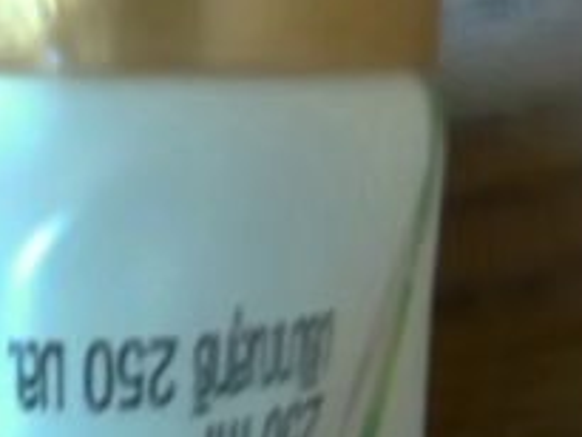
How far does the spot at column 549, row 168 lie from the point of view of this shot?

About 9.7 cm

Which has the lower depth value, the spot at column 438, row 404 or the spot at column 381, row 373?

The spot at column 381, row 373

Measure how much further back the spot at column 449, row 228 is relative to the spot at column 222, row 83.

About 4.1 cm

